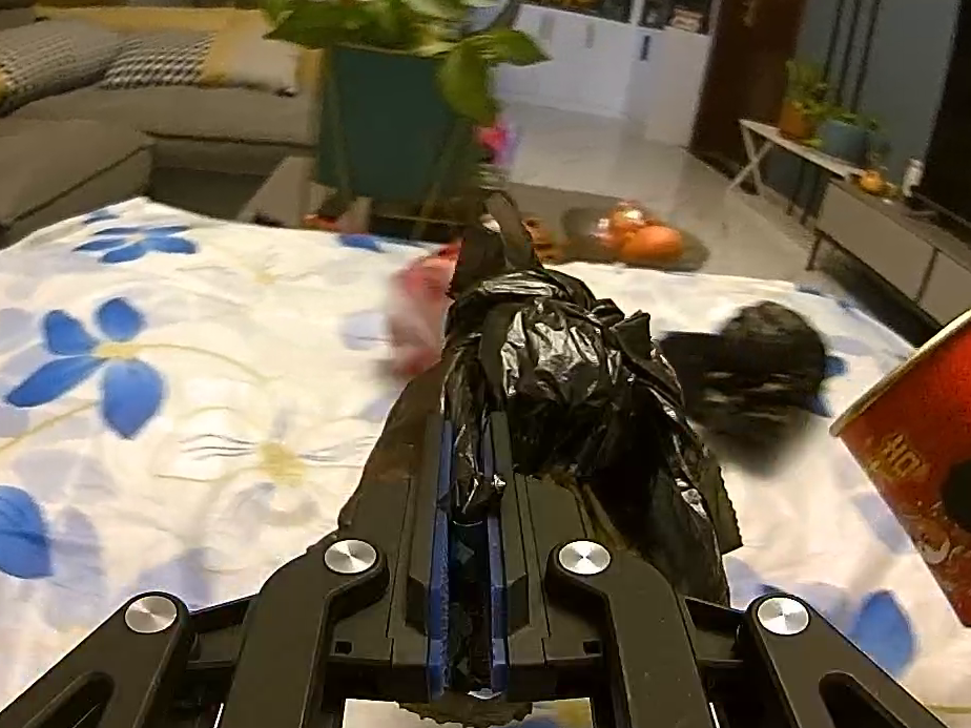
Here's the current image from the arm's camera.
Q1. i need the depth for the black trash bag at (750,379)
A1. 0.296 metres.

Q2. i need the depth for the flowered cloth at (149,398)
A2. 0.255 metres.

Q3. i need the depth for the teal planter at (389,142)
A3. 0.604 metres.

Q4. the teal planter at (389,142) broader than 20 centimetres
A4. No.

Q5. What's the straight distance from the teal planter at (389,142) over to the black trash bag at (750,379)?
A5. 0.418 metres.

